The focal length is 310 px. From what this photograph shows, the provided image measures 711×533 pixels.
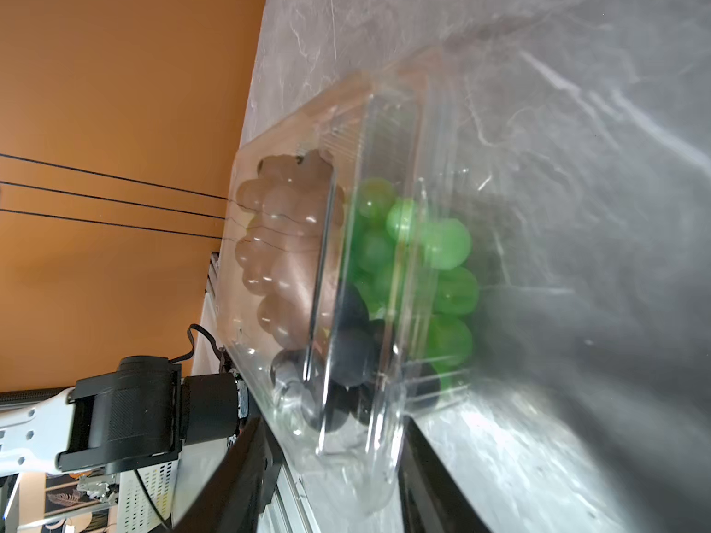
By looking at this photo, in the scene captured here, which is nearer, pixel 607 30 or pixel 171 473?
pixel 607 30

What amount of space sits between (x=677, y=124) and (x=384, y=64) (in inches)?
6.04

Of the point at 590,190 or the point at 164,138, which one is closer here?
the point at 590,190

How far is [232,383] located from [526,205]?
325mm

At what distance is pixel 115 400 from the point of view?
0.26 metres

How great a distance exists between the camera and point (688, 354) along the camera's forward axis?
9.0 centimetres

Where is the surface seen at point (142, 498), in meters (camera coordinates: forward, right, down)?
(0.607, -0.432, 0.439)

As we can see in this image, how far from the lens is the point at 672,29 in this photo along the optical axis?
9.6 centimetres

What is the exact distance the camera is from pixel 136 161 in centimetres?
46.6

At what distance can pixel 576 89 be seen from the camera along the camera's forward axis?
0.11 metres

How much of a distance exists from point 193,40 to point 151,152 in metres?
0.17

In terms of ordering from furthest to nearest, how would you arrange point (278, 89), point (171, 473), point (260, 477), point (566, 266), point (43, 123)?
1. point (171, 473)
2. point (43, 123)
3. point (278, 89)
4. point (566, 266)
5. point (260, 477)

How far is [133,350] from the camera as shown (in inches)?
22.54

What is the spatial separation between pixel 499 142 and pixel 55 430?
1.251ft

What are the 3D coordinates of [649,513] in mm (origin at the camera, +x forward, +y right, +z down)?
(94, 80, 63)

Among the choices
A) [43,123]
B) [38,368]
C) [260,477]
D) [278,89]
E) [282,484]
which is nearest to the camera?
[260,477]

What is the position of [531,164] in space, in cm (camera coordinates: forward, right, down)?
(12.4, 6.7, -3.7)

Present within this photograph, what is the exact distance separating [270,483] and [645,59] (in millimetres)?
340

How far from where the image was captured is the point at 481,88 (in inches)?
5.65

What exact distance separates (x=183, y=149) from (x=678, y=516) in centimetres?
59.9

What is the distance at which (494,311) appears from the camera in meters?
0.13

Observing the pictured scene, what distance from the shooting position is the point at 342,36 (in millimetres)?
244
